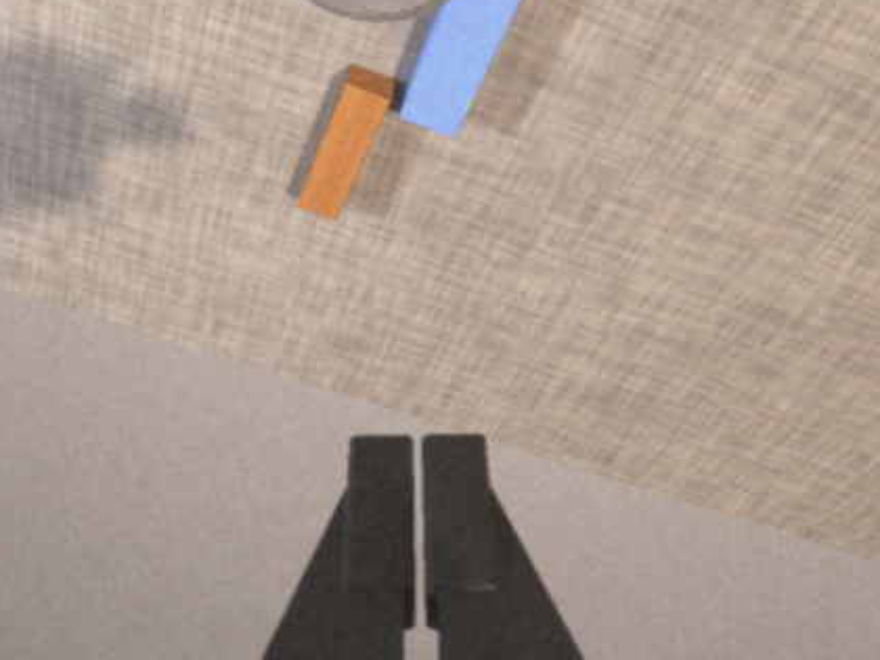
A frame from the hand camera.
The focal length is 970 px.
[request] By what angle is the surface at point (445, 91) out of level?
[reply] 0°
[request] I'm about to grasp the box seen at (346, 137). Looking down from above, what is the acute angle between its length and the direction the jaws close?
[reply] 68°
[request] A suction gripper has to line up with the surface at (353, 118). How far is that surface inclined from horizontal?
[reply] 0°
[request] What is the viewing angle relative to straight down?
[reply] 45°
